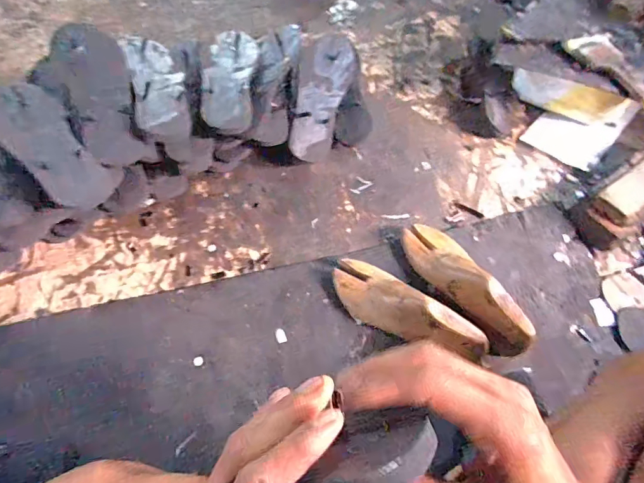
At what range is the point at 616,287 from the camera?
600mm

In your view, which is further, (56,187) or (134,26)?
(134,26)

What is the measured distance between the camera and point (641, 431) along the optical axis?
36.1cm

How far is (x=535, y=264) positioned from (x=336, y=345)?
322 mm

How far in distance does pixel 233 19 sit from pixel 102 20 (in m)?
0.29

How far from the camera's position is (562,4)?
2.324 ft

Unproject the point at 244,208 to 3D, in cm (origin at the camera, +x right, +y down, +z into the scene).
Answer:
(-12.9, -5.5, 69.1)

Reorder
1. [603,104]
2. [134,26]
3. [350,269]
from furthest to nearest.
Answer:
[134,26] → [603,104] → [350,269]

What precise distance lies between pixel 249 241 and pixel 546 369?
466 millimetres

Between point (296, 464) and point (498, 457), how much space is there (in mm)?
100

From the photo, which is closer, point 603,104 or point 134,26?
point 603,104

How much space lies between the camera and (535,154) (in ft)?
2.36

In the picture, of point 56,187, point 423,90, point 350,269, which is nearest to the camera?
point 56,187

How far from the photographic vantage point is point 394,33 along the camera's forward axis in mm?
880

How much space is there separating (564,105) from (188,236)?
679 mm

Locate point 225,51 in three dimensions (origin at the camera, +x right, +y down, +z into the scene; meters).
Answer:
(-0.153, -0.303, 0.655)

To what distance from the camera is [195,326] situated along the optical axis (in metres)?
0.60

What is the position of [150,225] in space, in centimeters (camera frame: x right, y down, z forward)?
(-28.9, -2.7, 69.3)

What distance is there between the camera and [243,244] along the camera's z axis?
0.67 metres

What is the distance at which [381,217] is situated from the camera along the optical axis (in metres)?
0.67

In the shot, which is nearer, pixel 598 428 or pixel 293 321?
pixel 598 428

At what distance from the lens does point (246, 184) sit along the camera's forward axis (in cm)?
71.3

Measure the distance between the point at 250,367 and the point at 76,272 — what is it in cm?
33.0
